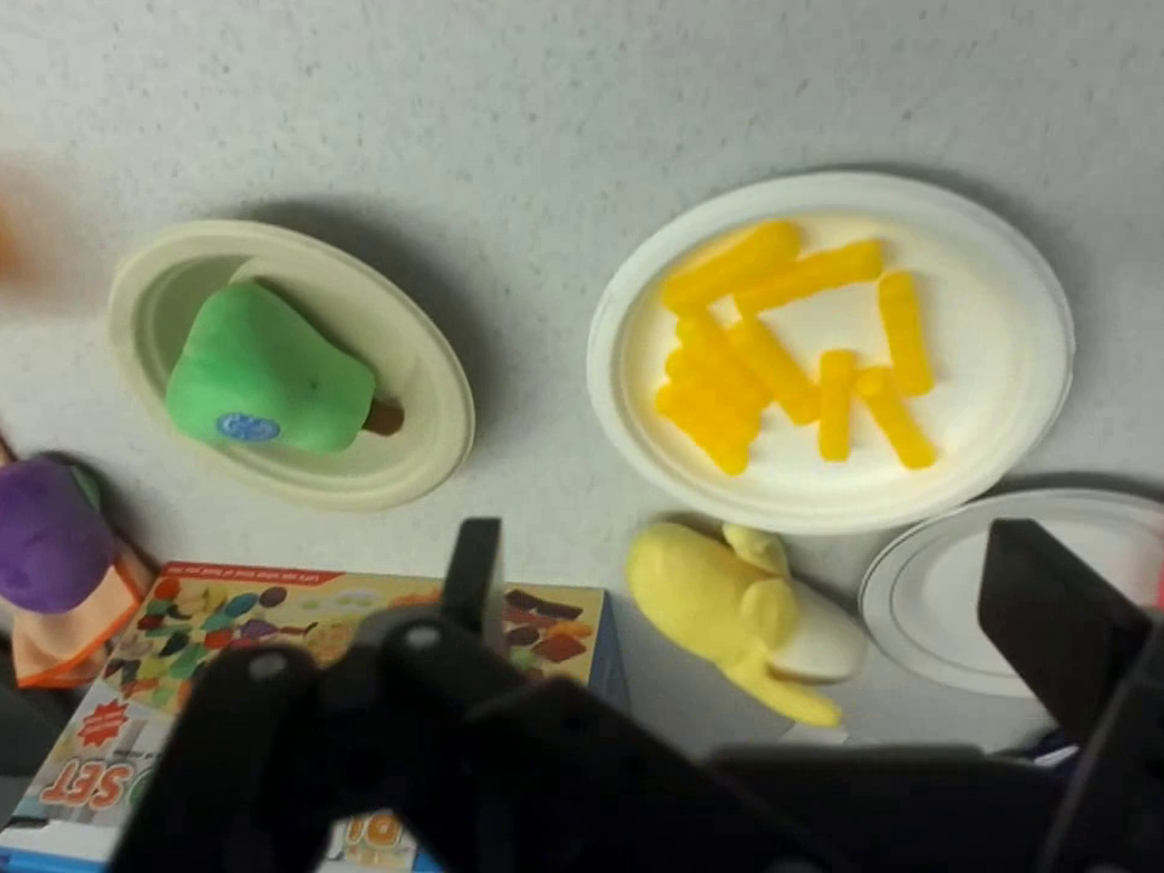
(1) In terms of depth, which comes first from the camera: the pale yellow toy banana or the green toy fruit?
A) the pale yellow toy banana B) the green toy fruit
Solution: B
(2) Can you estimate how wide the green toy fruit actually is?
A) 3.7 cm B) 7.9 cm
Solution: B
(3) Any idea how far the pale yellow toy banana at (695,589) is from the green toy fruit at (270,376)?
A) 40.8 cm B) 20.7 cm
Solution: B
